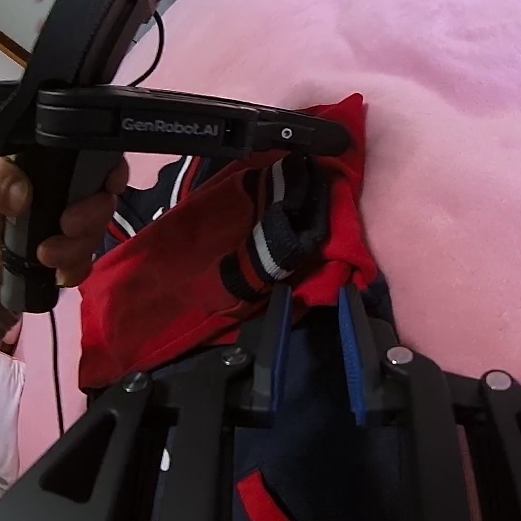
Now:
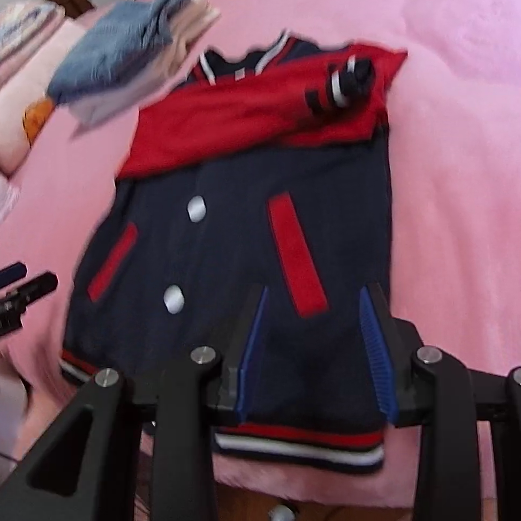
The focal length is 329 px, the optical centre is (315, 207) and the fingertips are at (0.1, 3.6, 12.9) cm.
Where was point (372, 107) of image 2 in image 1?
[343, 252]
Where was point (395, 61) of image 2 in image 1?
[352, 121]
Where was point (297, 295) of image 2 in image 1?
out of view
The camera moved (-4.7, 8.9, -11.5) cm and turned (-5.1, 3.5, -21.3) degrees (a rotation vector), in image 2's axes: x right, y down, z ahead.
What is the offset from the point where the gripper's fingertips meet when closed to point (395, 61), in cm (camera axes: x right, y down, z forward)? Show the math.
In image 1: (352, 121)
Lens distortion: too large to triangulate
Depth by eye: about 28.8 cm
Right of the camera: about 7.7 cm
Down from the camera: about -14.1 cm
Offset = (right, down, depth) - fingertips = (7.7, -14.1, 28.8) - (0.1, 3.6, 12.9) = (7.6, -17.7, 15.9) cm
Between the fingers? no
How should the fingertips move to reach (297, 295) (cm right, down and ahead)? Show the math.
In image 1: out of view, so can't triangulate
Depth by eye: about 18.5 cm
Right of the camera: about -1.0 cm
Down from the camera: about 5.1 cm
Offset = (right, down, depth) - fingertips = (-1.0, 5.1, 18.5) - (0.1, 3.6, 12.9) = (-1.1, 1.5, 5.6) cm
Between the fingers? no
